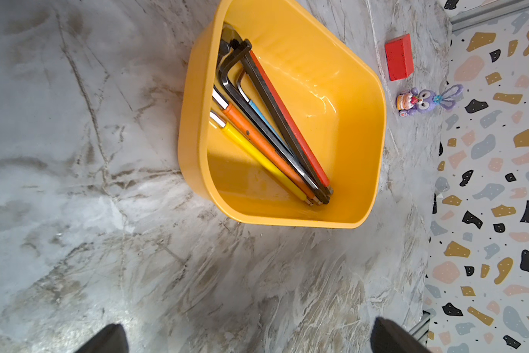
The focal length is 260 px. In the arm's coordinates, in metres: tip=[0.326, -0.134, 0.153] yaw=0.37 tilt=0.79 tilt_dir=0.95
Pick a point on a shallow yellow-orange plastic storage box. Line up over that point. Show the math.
Shallow yellow-orange plastic storage box: pixel (326, 85)
Going straight down, the gripper lands at: (135, 248)
Error right in the picture ≈ 0.213 m
Error up in the picture ≈ 0.151 m
Picture right, in the arm's axes = (cos(yaw), sin(yaw)) = (cos(0.37), sin(0.37)) = (0.932, 0.362)
Picture up, in the arm's axes = (-sin(yaw), cos(yaw)) = (-0.362, 0.932)
Move = error right · picture right + error up · picture up = 0.213 · (0.932, 0.362) + 0.151 · (-0.362, 0.932) = (0.144, 0.218) m
Goal = tip + move = (0.326, -0.134) + (0.144, 0.218) = (0.470, 0.084) m
Length of the move = √(0.144² + 0.218²) = 0.261 m
Lined up before the move (within 0.02 m)? 0.261 ≥ 0.02, so no
